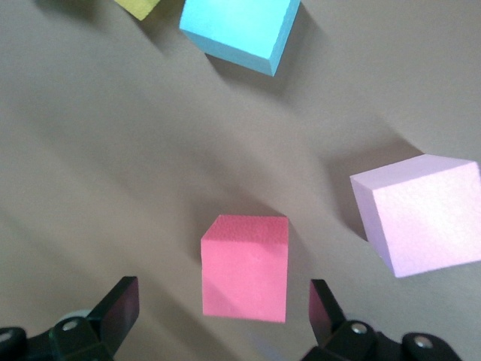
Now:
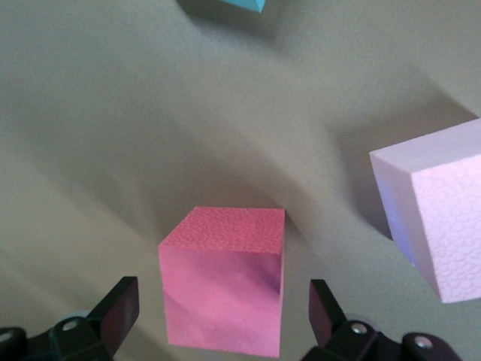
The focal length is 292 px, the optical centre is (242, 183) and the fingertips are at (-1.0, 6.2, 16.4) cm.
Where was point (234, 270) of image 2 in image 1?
[254, 257]
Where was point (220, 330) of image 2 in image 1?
[243, 302]
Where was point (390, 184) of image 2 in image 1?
[363, 199]
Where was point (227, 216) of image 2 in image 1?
[245, 221]
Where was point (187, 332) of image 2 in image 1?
[218, 304]
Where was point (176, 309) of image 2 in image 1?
[211, 287]
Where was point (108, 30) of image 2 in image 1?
[157, 82]
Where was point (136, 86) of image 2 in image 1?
[178, 123]
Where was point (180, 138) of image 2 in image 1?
[210, 163]
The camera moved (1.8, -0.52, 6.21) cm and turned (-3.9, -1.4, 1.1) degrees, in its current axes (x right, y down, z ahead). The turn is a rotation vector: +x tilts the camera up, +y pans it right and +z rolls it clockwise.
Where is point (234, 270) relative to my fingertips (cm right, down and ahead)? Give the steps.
Same point in image 1: (254, 257)
Lens distortion: small
Without the rotation = (254, 257) rotated by (3.9, 1.4, -1.1) degrees = (262, 236)
Parallax in y = 236 - 270 = -34 px
Pixels from centre = 236 - 183 = 53 px
Depth = (focal length × move down - pixels from centre × move ahead) / parallax = (292 × (-0.52) - 53 × 6.21) / (-34) = (-151.84 - 329.13) / (-34) = -480.97 / (-34) = 14.1 cm
Right of the camera = (x - centre x) × depth / focal length = (234 - 242) × 14.1 / 292 = -0.4 cm
Down from the camera = (y - centre y) × depth / focal length = (270 - 183) × 14.1 / 292 = 4.2 cm
Offset = (right, down, depth) - fingertips = (-0.4, 4.2, 14.1) - (-1.0, 6.2, 16.4) = (0.6, -2.0, -2.3) cm
Would closing now pinch that exact spot? no
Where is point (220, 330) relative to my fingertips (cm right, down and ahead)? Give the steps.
Same point in image 1: (243, 302)
Lens distortion: small
Without the rotation = (243, 302) rotated by (3.9, 1.4, -1.1) degrees = (252, 279)
Parallax in y = 279 - 330 = -51 px
Pixels from centre = 279 - 183 = 96 px
Depth = (focal length × move down - pixels from centre × move ahead) / parallax = (292 × (-0.52) - 96 × 6.21) / (-51) = (-151.84 - 596.16) / (-51) = -748 / (-51) = 14.7 cm
Right of the camera = (x - centre x) × depth / focal length = (220 - 242) × 14.7 / 292 = -1.1 cm
Down from the camera = (y - centre y) × depth / focal length = (330 - 183) × 14.7 / 292 = 7.4 cm
Offset = (right, down, depth) - fingertips = (-1.1, 7.4, 14.7) - (-1.0, 6.2, 16.4) = (-0.1, 1.2, -1.7) cm
Would closing now pinch that exact spot? maybe
